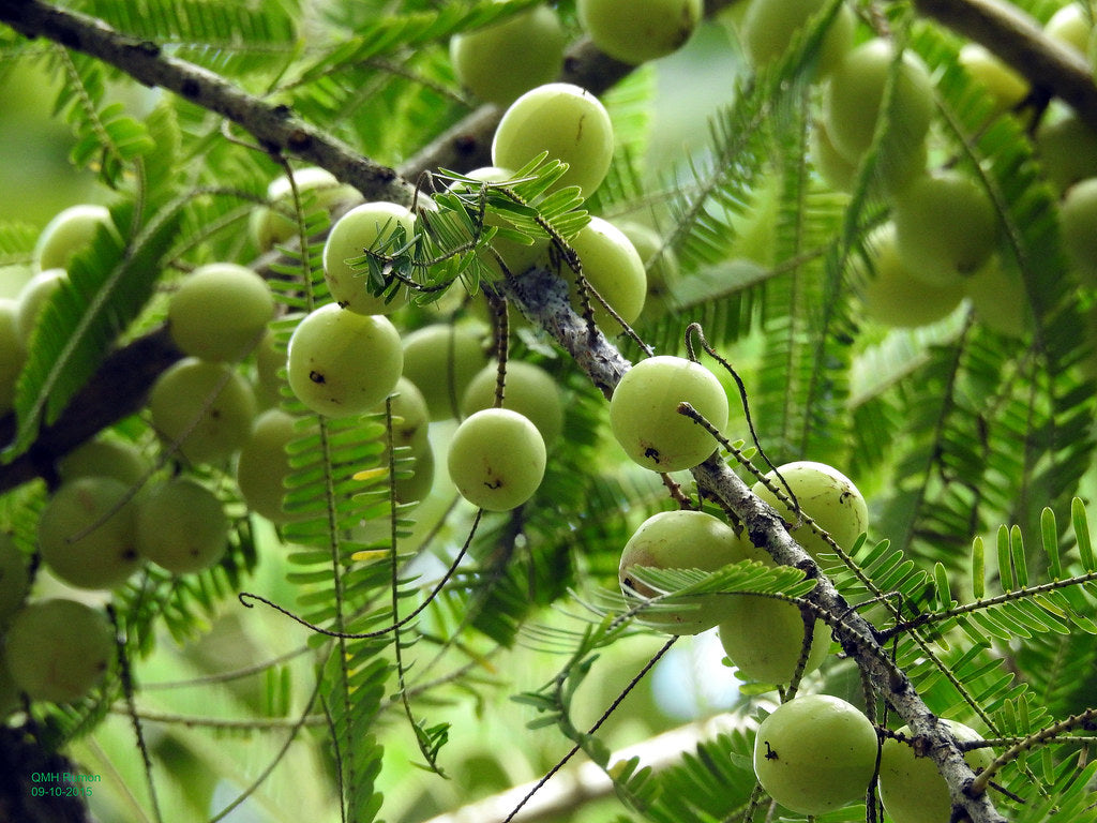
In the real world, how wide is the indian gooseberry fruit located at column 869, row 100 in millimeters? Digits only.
29
